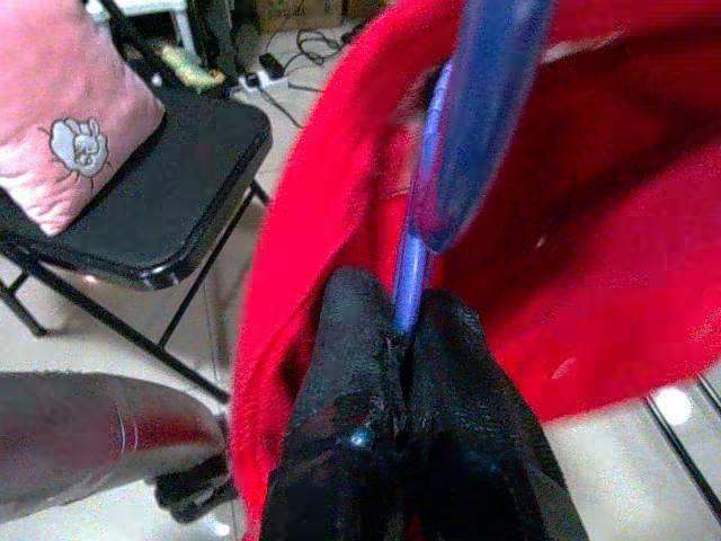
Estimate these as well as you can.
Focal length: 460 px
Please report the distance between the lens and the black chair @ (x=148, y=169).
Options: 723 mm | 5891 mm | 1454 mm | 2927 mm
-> 723 mm
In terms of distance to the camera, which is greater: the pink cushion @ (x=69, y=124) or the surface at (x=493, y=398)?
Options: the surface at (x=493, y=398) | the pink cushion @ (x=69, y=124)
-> the pink cushion @ (x=69, y=124)
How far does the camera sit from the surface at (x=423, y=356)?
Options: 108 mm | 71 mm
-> 71 mm
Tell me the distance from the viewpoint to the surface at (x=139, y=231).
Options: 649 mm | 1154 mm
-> 649 mm
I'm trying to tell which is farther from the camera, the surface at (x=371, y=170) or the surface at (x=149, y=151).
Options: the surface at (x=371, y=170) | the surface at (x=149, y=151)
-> the surface at (x=149, y=151)
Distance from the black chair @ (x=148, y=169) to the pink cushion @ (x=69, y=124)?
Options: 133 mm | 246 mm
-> 133 mm
